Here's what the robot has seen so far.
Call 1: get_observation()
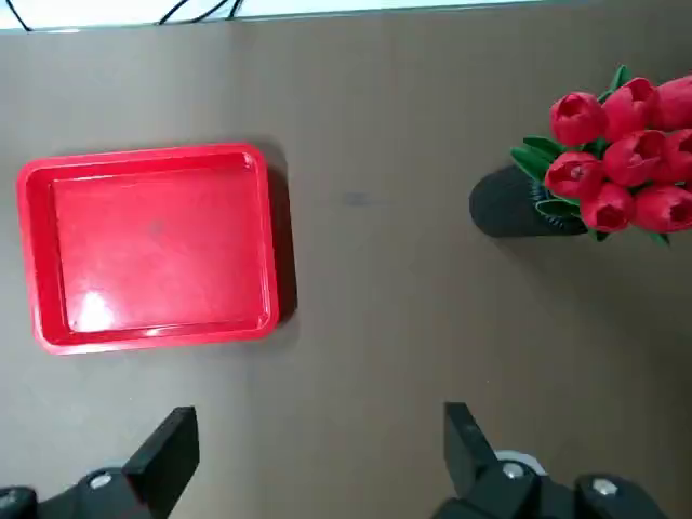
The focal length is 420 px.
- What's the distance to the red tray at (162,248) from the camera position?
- 23.1 in
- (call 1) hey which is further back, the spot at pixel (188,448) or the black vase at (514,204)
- the black vase at (514,204)
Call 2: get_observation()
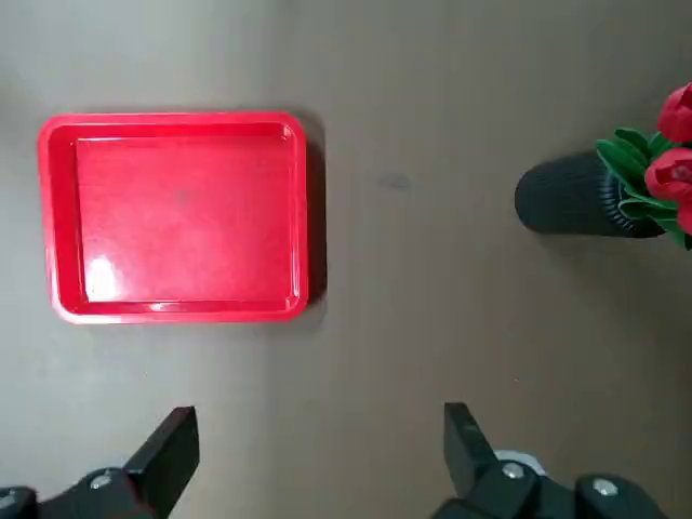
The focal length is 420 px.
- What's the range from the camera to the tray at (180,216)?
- 21.9 in
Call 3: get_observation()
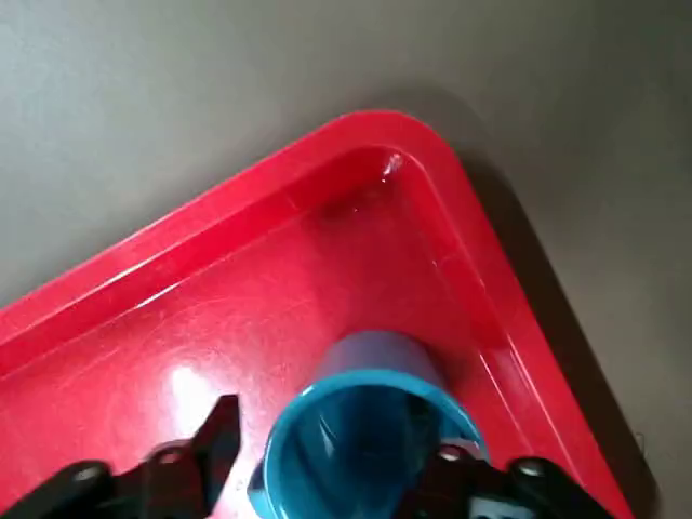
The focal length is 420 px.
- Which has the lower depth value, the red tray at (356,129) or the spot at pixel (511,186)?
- the red tray at (356,129)
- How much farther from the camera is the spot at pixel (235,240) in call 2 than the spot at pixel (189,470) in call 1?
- 16.9 in
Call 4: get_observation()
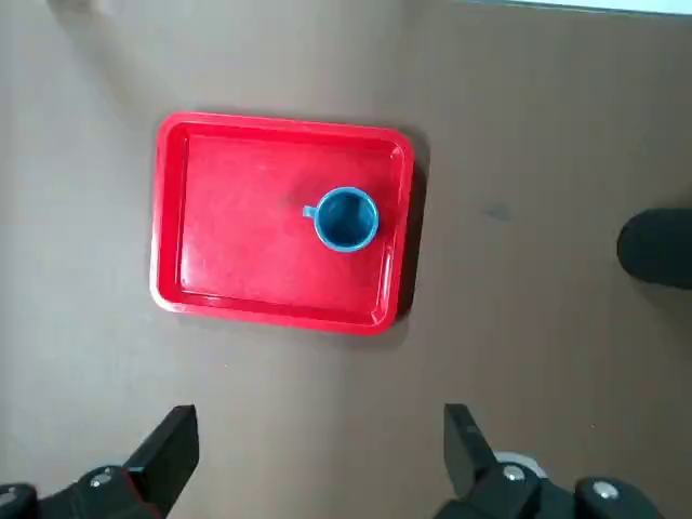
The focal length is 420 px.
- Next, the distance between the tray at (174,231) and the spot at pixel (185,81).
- 8.0 in
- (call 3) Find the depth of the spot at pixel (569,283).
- 7.7 in
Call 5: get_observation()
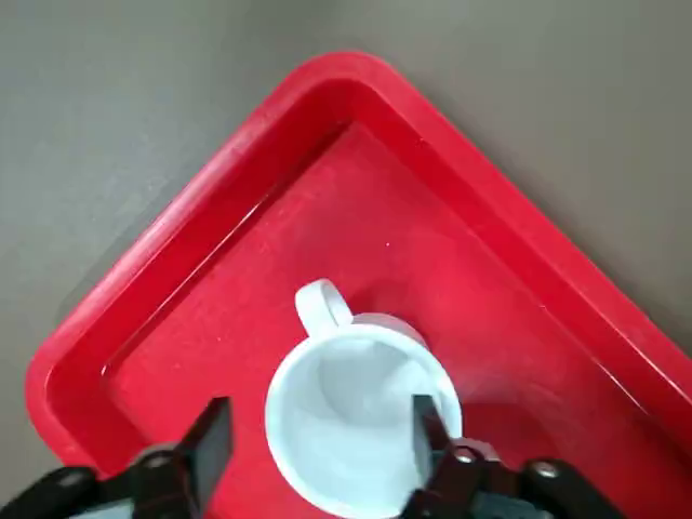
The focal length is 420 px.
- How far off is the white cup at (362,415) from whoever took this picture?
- 7.9 in
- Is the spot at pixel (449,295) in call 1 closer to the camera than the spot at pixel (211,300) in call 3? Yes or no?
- no
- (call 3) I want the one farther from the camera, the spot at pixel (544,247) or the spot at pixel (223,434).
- the spot at pixel (544,247)
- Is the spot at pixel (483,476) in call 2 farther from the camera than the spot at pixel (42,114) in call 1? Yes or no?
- no
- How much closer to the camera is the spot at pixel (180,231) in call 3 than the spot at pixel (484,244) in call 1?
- 16.7 in
